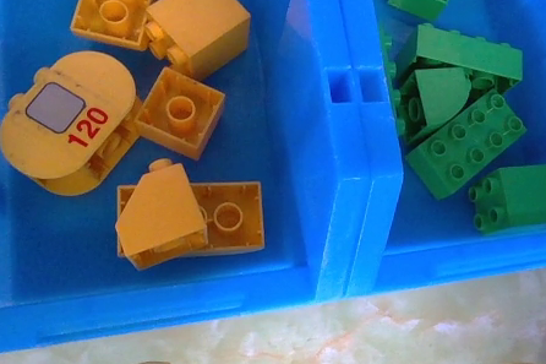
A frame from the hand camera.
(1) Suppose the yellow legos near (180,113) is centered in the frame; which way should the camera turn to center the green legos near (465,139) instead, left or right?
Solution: Right.
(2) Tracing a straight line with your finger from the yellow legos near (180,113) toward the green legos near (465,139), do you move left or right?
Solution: Right.
